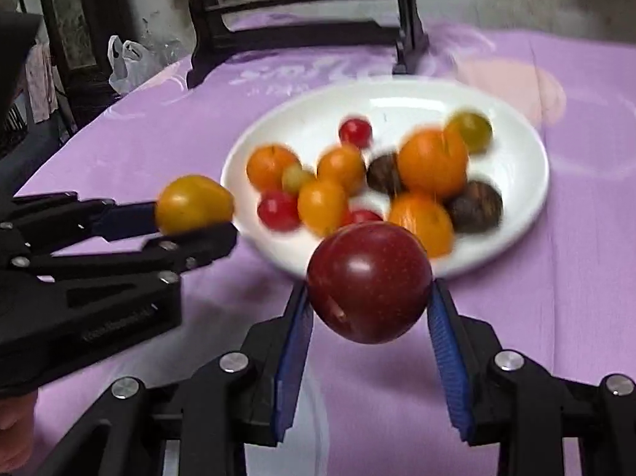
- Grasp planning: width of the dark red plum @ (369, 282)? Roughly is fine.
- ~37 mm
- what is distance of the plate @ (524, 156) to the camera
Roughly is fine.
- ~285 mm
